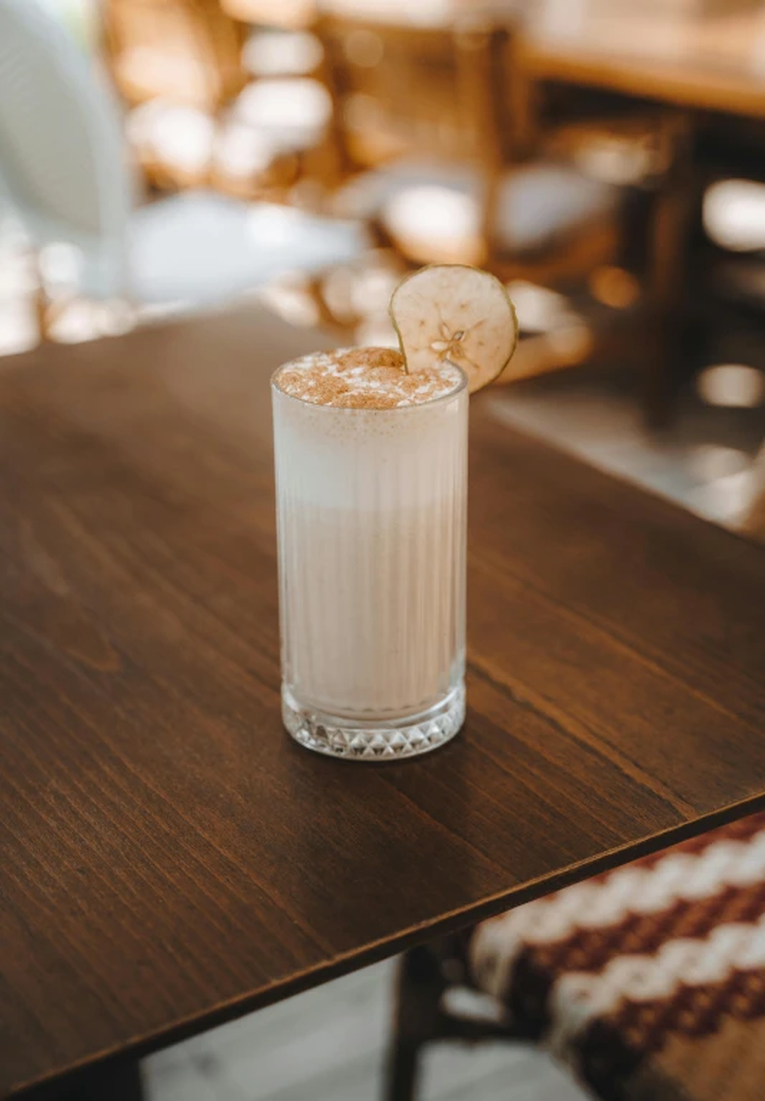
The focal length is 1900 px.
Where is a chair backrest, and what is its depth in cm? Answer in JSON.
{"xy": [418, 89], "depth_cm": 278.6}
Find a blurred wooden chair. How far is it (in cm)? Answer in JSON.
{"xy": [457, 151], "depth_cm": 280.8}
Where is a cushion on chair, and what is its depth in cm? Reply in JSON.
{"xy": [455, 205], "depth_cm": 285.2}
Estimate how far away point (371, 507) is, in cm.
143.7
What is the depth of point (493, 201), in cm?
278.0
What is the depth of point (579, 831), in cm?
142.9
